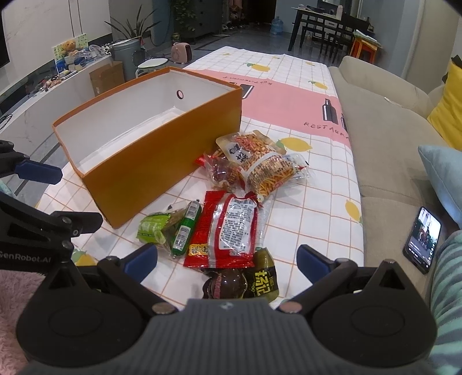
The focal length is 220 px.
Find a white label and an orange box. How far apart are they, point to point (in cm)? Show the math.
White label: at (234, 232), depth ≈ 27.3 cm
Orange box: at (148, 146), depth ≈ 27.3 cm
Gap in the image plane ≈ 16.1 cm
Depth gap = 27.3 - 27.3 = 0.0 cm
Straight-line distance = √(gap in the image plane² + depth gap²) = √(16.1² + 0.0²) = 16.1 cm
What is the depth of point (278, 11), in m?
3.248
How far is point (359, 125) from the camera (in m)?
0.521
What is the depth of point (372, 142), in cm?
47.3
